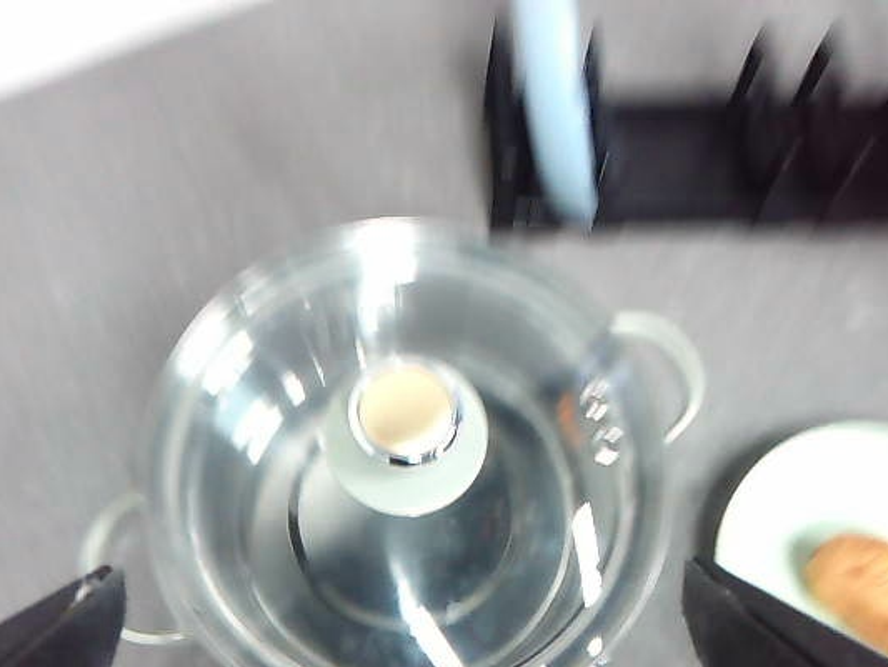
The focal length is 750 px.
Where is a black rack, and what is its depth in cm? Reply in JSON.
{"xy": [750, 157], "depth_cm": 58.2}
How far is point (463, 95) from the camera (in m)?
0.63
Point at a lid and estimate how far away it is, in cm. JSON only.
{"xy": [405, 442], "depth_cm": 30.1}
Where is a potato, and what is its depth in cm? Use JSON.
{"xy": [862, 576], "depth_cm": 42.9}
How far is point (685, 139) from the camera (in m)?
0.61
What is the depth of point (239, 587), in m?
0.36
